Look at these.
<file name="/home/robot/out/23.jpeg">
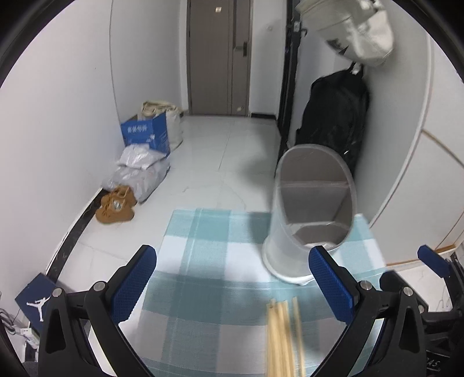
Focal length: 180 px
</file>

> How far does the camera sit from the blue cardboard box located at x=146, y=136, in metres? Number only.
1.123
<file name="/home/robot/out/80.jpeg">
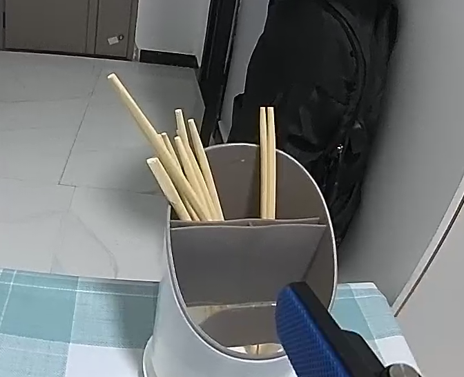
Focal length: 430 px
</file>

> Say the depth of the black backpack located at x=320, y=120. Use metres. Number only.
0.503
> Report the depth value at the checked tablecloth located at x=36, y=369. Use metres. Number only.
0.284
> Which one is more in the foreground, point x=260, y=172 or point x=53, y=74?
point x=260, y=172
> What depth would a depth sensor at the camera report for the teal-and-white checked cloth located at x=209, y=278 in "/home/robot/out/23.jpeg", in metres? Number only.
0.259
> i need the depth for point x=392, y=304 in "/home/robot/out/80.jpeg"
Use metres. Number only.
0.496
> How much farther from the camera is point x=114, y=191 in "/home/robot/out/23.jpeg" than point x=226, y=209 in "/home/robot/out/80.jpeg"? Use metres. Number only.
0.619
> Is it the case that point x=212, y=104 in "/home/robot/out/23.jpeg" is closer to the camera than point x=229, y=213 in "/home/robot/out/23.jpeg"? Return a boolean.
false
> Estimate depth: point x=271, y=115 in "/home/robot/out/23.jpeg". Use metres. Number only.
2.302
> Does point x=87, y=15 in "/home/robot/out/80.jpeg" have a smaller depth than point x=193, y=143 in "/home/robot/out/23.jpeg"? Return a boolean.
false
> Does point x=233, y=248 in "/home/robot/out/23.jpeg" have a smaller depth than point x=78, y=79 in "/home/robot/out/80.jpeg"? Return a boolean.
true
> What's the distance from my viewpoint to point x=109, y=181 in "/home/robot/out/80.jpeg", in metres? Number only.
1.308
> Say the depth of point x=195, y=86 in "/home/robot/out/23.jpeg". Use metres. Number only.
2.132
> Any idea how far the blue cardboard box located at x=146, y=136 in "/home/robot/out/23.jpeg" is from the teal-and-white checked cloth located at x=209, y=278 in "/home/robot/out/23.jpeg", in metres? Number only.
1.183
